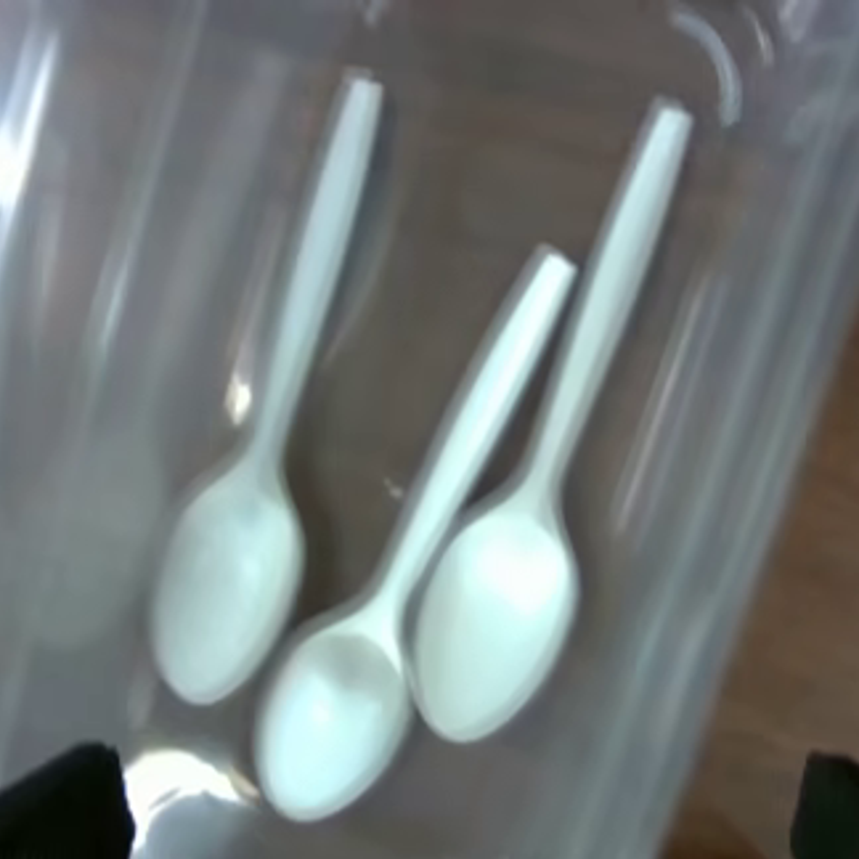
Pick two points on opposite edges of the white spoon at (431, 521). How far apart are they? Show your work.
Actual size ≈ 16.8 cm
Edge pixels: (285, 815), (564, 258)
Size in the image = sqrt((564 - 285)^2 + (815 - 258)^2) = 623 px
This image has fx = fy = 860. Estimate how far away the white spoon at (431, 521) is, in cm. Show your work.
Depth = focal length * actual size / size in the image = 860 * 16.8 / 623 = 23.2 cm
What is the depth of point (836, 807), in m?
0.084
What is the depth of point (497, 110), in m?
0.226
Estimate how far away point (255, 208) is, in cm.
23.4
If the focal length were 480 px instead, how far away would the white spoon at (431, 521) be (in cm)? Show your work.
Depth = focal length * actual size / size in the image = 480 * 16.8 / 623 = 12.9 cm
